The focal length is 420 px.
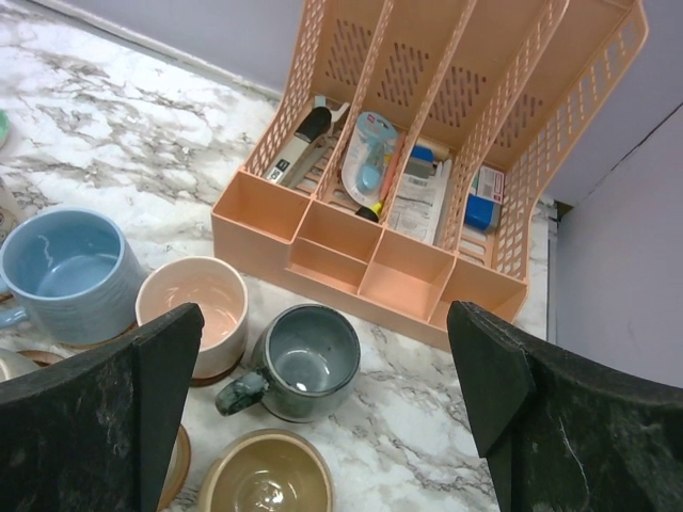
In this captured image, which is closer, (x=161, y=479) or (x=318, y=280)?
(x=161, y=479)

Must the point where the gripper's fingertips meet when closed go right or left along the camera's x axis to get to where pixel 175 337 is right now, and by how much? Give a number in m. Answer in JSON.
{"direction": "left", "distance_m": 0.044}

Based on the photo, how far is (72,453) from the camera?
0.076 metres

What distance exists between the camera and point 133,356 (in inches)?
3.92

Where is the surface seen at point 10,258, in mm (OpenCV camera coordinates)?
(-268, 1, 333)

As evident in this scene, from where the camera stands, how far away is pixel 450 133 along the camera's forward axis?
612 millimetres

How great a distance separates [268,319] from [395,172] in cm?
27.0

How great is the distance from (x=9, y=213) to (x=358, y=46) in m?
0.439

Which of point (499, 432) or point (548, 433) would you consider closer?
point (548, 433)

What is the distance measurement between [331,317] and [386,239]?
11.8cm

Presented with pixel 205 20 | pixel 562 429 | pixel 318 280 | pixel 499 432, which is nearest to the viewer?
pixel 562 429

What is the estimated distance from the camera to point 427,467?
15.94 inches

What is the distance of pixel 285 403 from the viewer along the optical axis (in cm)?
34.0

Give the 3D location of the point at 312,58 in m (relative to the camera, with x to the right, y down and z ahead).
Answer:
(-0.040, -0.252, 0.527)

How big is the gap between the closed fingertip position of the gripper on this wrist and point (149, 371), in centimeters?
6.1

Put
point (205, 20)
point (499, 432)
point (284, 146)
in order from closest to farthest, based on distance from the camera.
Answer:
point (499, 432) → point (284, 146) → point (205, 20)

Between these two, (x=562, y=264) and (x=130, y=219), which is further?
(x=562, y=264)

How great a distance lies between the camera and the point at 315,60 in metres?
0.565

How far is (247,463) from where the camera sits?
0.313 m

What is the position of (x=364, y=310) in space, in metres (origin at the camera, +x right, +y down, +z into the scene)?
(0.023, 0.057, 0.457)

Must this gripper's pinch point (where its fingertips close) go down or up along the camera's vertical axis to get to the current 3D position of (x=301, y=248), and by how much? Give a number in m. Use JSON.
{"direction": "up", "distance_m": 0.029}

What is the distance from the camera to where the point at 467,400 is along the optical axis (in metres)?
0.130

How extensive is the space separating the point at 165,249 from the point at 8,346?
0.166m

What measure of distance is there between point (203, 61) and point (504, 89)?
44.1 cm

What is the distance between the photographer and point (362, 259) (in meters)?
0.487

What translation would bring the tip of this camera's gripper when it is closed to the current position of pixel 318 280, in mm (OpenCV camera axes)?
(-21, 6, 322)

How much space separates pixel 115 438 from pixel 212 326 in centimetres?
34.4
